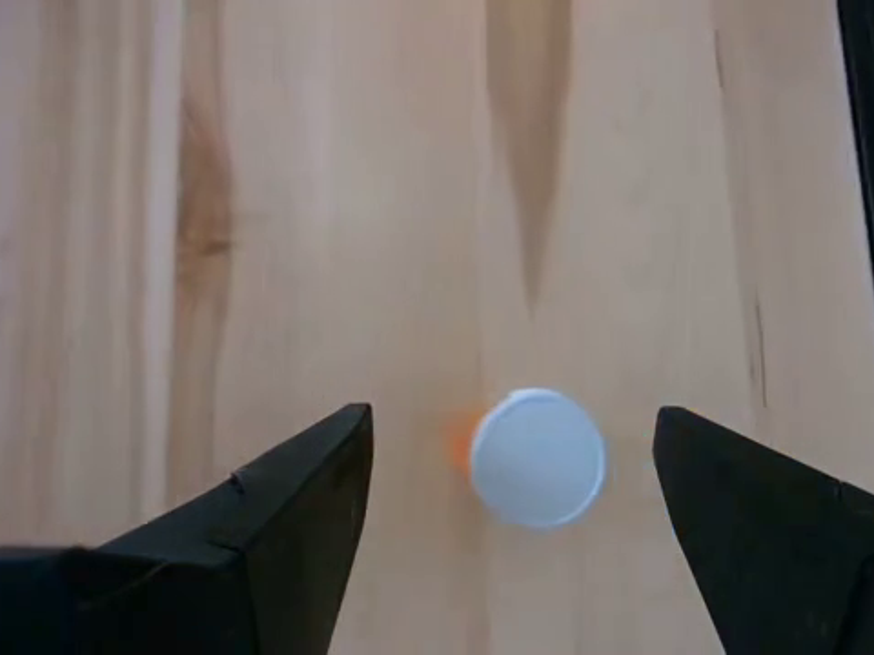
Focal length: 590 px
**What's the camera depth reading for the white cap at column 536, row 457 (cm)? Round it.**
12

